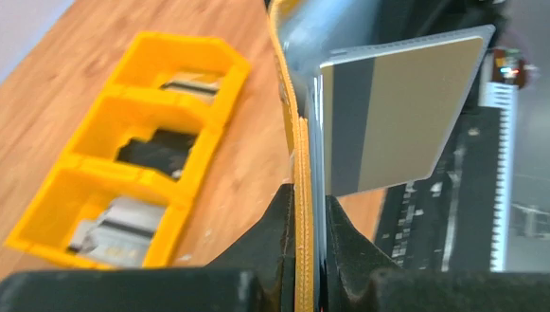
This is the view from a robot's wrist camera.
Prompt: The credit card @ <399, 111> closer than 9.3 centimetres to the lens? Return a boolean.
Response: False

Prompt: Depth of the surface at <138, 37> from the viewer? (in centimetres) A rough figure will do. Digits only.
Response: 67

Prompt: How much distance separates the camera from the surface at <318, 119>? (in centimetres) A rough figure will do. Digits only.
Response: 11

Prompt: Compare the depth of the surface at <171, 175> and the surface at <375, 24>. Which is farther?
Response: surface at <171, 175>

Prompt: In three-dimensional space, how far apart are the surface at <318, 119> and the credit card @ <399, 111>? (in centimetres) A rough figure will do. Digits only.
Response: 4

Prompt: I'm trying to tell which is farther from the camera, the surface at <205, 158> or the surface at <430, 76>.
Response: surface at <205, 158>

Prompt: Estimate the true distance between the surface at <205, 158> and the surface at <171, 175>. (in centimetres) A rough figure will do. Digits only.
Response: 6

